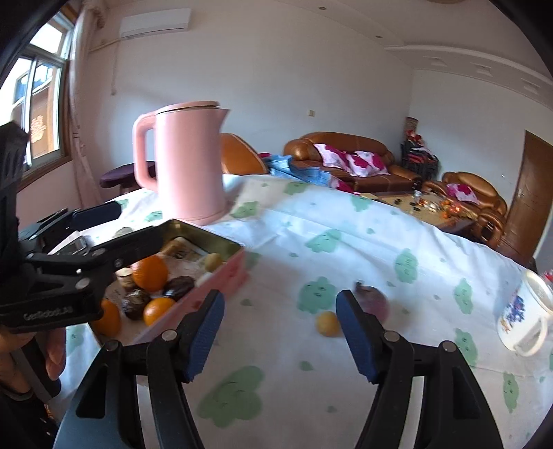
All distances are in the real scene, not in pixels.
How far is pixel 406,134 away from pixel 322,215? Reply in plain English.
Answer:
Approximately 4.347 metres.
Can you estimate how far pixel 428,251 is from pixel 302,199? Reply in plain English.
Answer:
I get 0.256 metres.
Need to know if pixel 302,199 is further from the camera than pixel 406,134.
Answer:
No
